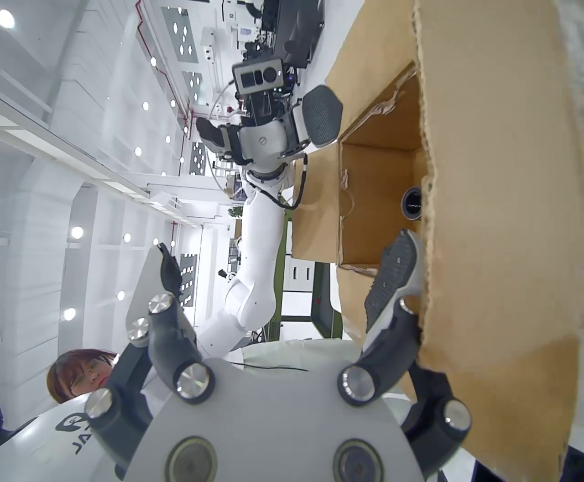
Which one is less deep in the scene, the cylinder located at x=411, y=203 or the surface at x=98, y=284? the cylinder located at x=411, y=203
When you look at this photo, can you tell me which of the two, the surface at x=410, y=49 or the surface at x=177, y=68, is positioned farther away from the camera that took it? the surface at x=177, y=68
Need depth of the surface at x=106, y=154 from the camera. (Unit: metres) about 4.47 metres
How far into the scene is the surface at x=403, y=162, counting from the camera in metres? about 0.41 metres
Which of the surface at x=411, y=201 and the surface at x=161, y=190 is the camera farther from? the surface at x=161, y=190
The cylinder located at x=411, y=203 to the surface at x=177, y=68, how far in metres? about 7.88 metres
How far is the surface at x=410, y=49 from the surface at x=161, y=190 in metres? about 7.19 metres
